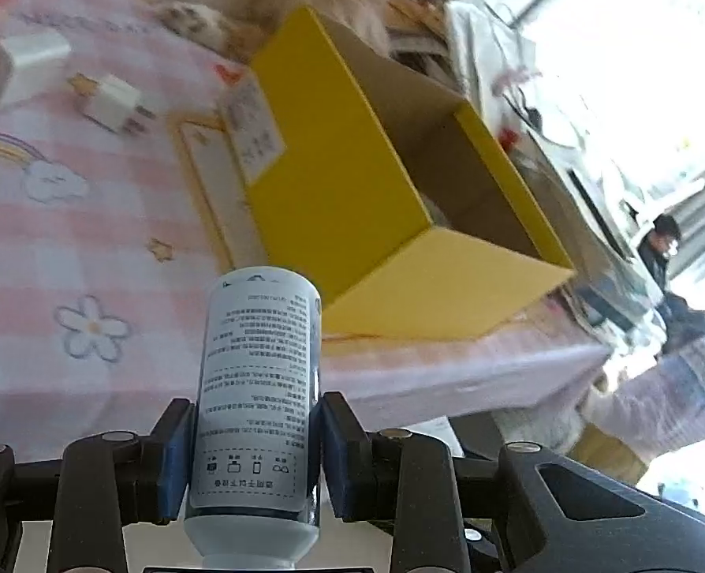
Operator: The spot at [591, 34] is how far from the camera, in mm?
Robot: 1662 millimeters
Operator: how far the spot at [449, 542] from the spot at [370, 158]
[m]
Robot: 0.297 meters
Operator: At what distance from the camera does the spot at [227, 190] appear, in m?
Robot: 0.411 meters
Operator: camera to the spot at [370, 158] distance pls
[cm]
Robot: 34.7 centimeters
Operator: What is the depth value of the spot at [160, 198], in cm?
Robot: 35.5 centimeters
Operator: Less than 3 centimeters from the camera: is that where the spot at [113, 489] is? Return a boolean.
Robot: false
